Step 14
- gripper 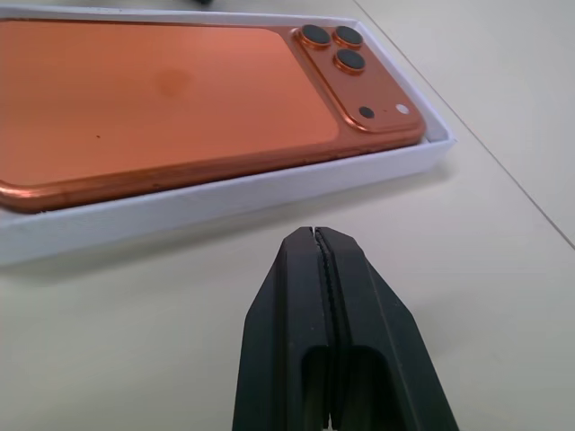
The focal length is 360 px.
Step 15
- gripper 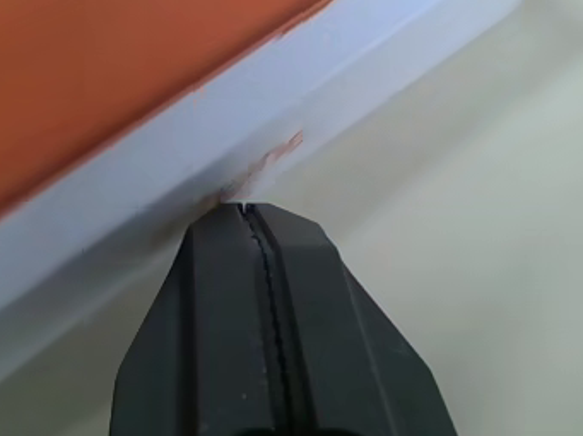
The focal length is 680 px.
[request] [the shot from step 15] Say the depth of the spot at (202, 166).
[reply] 8.2 cm
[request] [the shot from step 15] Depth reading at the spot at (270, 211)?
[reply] 8.9 cm
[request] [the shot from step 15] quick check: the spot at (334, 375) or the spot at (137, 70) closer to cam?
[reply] the spot at (334, 375)
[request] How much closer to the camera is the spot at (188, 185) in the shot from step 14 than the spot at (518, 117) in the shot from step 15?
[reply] 3.7 cm
